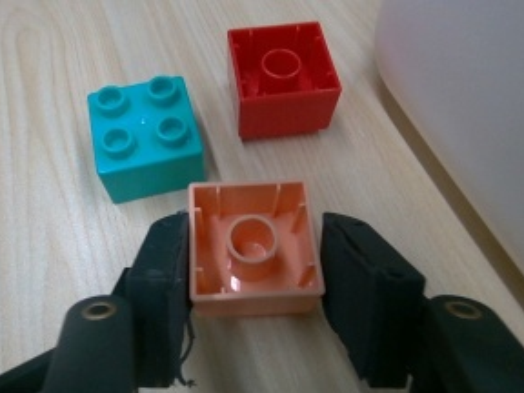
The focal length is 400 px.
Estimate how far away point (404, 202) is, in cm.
12.8
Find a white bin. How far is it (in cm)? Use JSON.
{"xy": [508, 137], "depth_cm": 9.5}
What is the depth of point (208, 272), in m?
0.094
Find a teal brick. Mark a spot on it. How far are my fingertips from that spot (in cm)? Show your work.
Where the fingertips would meet: pixel (252, 240), depth ≈ 11.2 cm
Teal brick: pixel (146, 137), depth ≈ 11.8 cm
Forward = object depth − fingertip depth = 11.8 − 11.2 = 0.6 cm
Right of the fingertips ≈ -3.1 cm
Down from the fingertips ≈ -3.1 cm
Straight-line distance = √(forward² + right² + down²) = √(0.6² + (-3.1)² + (-3.1)²) = 4.4 cm
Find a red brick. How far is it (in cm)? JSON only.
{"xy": [282, 77], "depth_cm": 12.4}
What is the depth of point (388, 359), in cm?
7.4
